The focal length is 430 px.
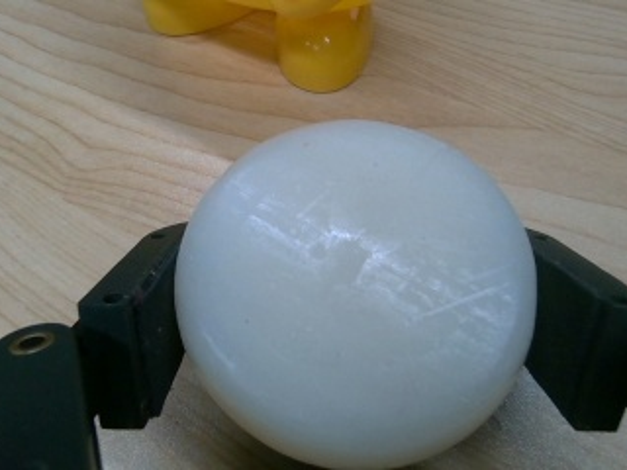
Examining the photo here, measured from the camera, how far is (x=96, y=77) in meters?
0.147

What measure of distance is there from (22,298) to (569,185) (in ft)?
0.500

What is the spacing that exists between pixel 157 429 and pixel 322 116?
9.9cm

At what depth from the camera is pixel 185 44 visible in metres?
0.154

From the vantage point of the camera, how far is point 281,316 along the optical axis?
66mm

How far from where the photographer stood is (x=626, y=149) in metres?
0.126

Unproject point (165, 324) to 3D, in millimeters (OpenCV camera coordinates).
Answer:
(-27, 16, 76)

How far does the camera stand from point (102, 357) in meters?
0.066

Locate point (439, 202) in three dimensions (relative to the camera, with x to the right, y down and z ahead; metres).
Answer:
(0.021, -0.005, 0.072)

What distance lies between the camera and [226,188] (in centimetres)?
7.6

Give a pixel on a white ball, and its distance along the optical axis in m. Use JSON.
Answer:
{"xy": [355, 294], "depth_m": 0.066}

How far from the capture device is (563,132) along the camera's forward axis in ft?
0.426

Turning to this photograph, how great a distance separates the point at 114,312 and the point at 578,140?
13.3cm

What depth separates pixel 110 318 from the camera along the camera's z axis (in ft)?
0.213

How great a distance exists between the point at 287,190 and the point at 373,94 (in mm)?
80

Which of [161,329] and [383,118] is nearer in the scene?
[161,329]

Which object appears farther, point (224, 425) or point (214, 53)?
point (214, 53)

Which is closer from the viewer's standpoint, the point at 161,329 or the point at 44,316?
the point at 161,329

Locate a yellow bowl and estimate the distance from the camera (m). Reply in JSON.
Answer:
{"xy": [314, 34], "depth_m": 0.129}
